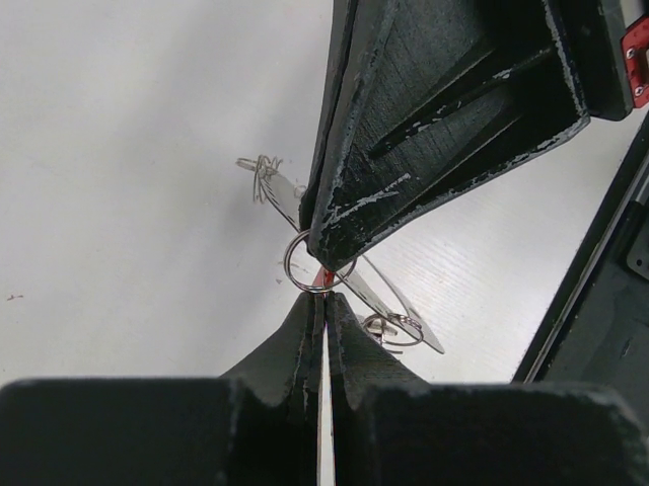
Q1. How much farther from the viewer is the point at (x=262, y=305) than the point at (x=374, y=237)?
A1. 0.242 m

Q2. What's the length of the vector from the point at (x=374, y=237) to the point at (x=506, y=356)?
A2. 0.328 m

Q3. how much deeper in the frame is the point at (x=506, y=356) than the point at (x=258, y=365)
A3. 0.315 m

